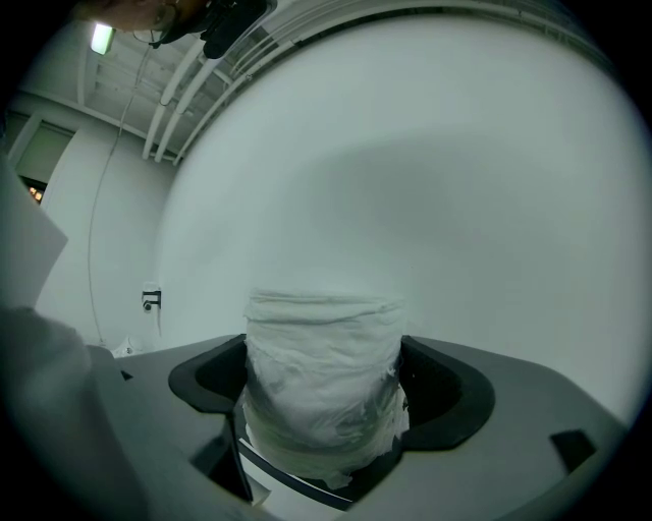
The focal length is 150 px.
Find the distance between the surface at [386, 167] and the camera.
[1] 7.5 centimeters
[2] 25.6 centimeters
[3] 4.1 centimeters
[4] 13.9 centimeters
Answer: [4] 13.9 centimeters
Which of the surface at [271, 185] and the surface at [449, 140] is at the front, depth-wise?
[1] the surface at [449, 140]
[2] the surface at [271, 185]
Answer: [1] the surface at [449, 140]
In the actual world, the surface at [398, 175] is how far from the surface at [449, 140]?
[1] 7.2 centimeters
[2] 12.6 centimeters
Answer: [1] 7.2 centimeters
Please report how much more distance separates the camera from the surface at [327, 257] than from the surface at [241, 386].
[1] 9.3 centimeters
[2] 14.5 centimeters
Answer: [1] 9.3 centimeters
